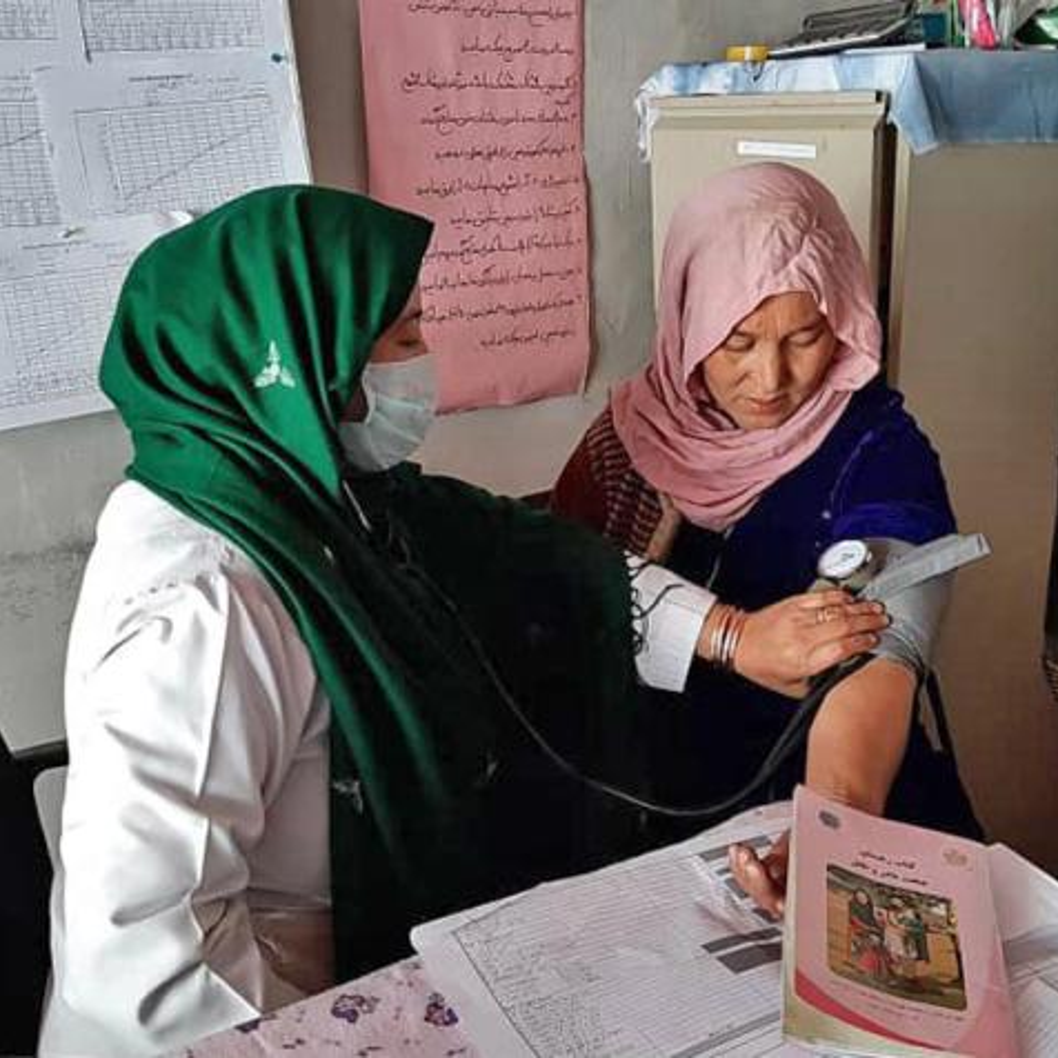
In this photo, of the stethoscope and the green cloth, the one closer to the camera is the green cloth.
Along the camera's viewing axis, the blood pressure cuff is 6.4 ft out.
